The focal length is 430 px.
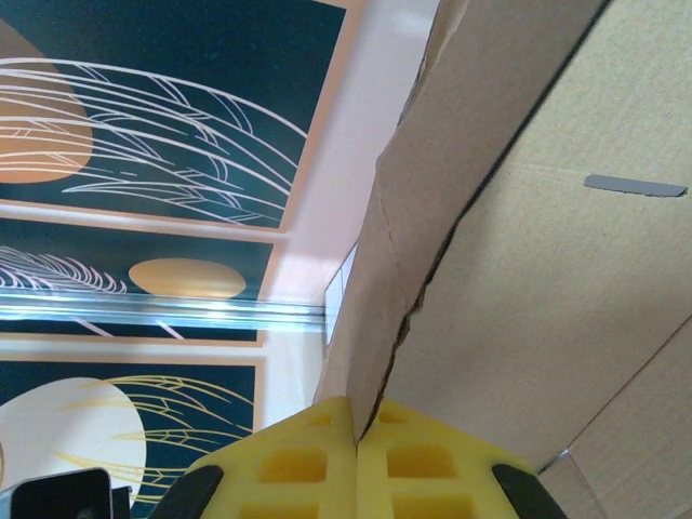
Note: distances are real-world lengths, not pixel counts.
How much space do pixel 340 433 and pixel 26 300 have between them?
2.672 ft

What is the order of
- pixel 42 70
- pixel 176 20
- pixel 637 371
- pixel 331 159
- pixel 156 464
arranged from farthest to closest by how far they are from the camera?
pixel 156 464
pixel 331 159
pixel 42 70
pixel 176 20
pixel 637 371

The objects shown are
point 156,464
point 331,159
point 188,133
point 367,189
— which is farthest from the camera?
point 156,464

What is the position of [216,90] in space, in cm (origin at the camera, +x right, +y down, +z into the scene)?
(-10.9, -14.7, 35.9)

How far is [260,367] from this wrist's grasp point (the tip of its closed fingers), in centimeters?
71.1

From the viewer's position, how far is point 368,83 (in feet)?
1.18

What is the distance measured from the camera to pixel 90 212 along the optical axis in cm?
50.6

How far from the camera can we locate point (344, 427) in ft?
0.25

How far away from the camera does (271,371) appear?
771mm

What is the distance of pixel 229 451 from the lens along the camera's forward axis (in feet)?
0.22

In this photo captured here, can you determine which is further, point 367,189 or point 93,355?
point 93,355

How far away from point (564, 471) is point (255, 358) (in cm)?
62.7

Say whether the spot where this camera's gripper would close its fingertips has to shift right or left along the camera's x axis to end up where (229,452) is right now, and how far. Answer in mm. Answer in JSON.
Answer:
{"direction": "left", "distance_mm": 21}

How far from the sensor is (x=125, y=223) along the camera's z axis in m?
0.53

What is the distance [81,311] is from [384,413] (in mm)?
785

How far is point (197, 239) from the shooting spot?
0.58 m

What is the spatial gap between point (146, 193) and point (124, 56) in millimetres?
181

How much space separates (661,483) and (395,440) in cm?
17.0

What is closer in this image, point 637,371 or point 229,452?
point 229,452

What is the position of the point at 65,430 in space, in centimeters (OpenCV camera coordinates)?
(-42.8, 25.5, 64.5)

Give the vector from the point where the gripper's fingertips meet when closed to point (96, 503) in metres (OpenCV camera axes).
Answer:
(-0.120, 0.079, 0.107)

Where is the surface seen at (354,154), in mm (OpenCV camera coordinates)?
(9, -113, 438)

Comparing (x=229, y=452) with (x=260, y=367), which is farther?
(x=260, y=367)

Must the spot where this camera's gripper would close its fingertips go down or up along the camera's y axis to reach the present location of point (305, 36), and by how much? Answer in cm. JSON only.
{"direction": "up", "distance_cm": 20.5}

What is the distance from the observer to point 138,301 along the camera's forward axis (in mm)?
730

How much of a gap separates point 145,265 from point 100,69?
357mm

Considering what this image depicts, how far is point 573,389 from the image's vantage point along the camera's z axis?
0.19 m
